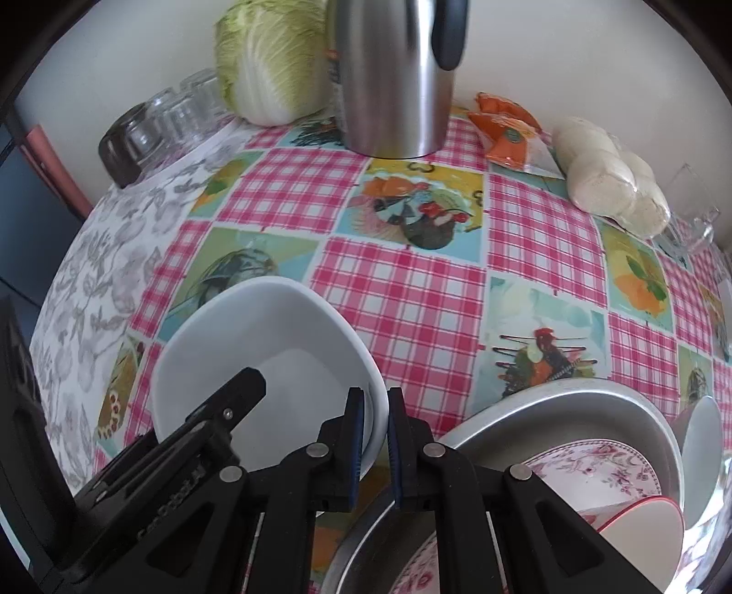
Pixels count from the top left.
Operator: depth of the surface at (479, 291)
Use centimeters. No need to be exact.
Robot: 19
Operator: depth of the surface at (263, 220)
Use centimeters. No need to be exact.
Robot: 22
Operator: depth of the surface at (470, 450)
Use centimeters. No need to be exact.
Robot: 10
Operator: depth of the surface at (499, 102)
Use centimeters. No need to be exact.
Robot: 24
